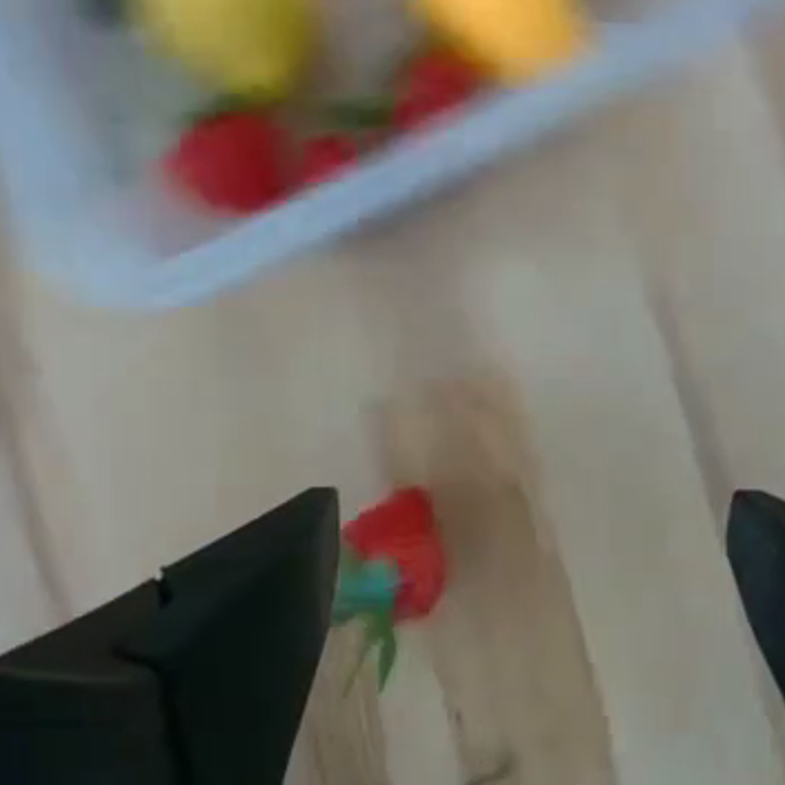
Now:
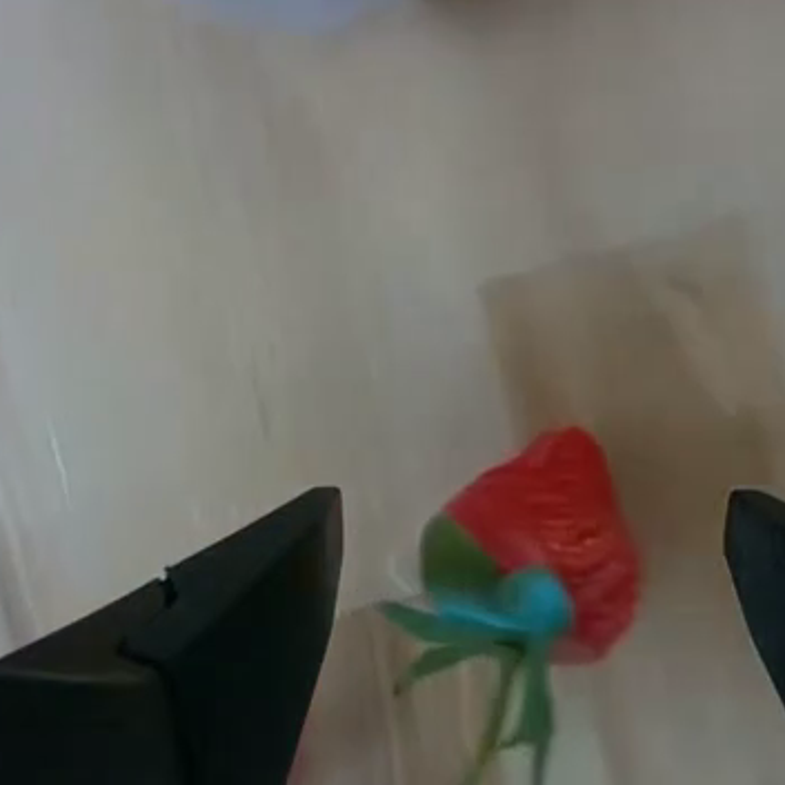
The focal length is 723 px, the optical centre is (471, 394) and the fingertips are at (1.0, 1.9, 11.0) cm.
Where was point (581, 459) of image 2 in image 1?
[416, 503]
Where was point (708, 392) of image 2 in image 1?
[492, 464]
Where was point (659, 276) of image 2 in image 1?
[461, 396]
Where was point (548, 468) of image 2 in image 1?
[397, 508]
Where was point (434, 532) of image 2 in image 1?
[344, 543]
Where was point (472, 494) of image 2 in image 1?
[350, 523]
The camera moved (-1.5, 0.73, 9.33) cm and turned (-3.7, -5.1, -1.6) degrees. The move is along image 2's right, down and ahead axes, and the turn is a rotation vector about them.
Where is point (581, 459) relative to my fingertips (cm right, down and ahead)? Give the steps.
Same point in image 1: (416, 503)
Lens distortion: small
Without the rotation = (416, 503) rotated by (3.7, 5.1, 1.6) degrees = (478, 455)
Parallax in x = 478 − 581 = -103 px
Pixels from centre = 478 − 471 = 7 px
Depth = (focal length × move right − pixels from centre × move ahead) ÷ parallax = (723 × (-1.5) − 7 × 9.33) ÷ (-103) = (-1084.5 − 65.31) ÷ (-103) = -1149.81 ÷ (-103) = 11.2 cm
Right of the camera = (x − centre x) × depth ÷ focal length = (581 − 471) × 11.2 ÷ 723 = 1.7 cm
Down from the camera = (y − centre y) × depth ÷ focal length = (459 − 394) × 11.2 ÷ 723 = 1.0 cm
From the fingertips = (right, down, depth) − fingertips = (1.7, 1.0, 11.2) − (1.0, 1.9, 11.0) = (0.7, -0.9, 0.2) cm
Between the fingers? maybe
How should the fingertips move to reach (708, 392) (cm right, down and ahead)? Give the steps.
Same point in image 1: (492, 464)
Lens distortion: small
Without the rotation = (492, 464) rotated by (3.7, 5.1, 1.6) degrees = (555, 419)
Parallax in x = 555 − 708 = -153 px
Pixels from centre = 555 − 471 = 84 px
Depth = (focal length × move right − pixels from centre × move ahead) ÷ parallax = (723 × (-1.5) − 84 × 9.33) ÷ (-153) = (-1084.5 − 783.72) ÷ (-153) = -1868.22 ÷ (-153) = 12.2 cm
Right of the camera = (x − centre x) × depth ÷ focal length = (708 − 471) × 12.2 ÷ 723 = 4.0 cm
Down from the camera = (y − centre y) × depth ÷ focal length = (392 − 394) × 12.2 ÷ 723 = 0.0 cm
From the fingertips = (right, down, depth) − fingertips = (4.0, 0.0, 12.2) − (1.0, 1.9, 11.0) = (3.0, -1.9, 1.2) cm
Between the fingers? no
